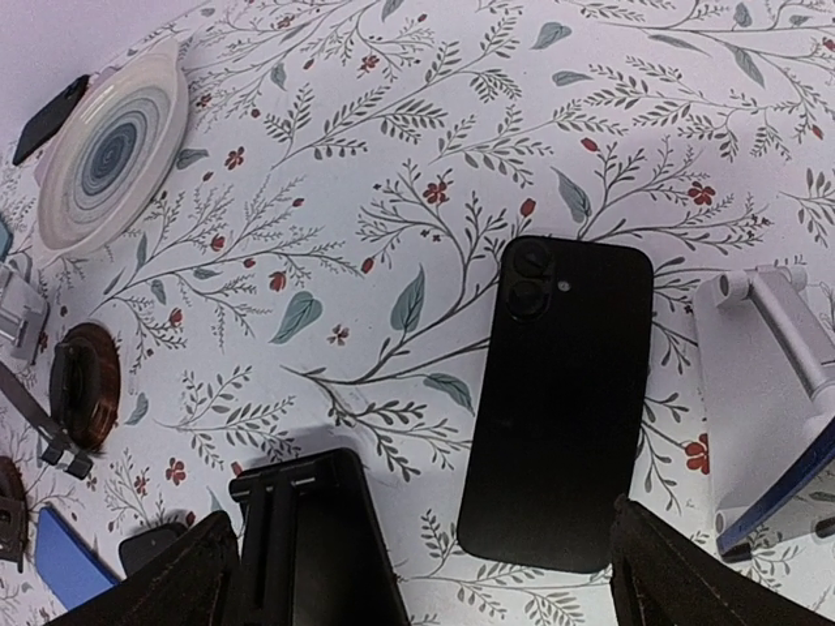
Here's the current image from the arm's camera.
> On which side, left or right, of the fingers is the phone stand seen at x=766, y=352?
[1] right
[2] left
1
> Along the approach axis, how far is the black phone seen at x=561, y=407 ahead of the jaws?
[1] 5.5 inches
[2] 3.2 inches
2
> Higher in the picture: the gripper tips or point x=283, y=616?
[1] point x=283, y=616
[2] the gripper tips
2
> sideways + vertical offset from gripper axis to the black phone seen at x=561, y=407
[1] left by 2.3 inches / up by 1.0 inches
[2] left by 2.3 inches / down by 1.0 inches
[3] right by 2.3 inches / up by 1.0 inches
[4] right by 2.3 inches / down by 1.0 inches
4
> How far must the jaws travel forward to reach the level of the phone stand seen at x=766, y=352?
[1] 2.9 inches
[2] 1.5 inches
1
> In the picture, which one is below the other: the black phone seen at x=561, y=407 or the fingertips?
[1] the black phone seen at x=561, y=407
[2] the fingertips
2
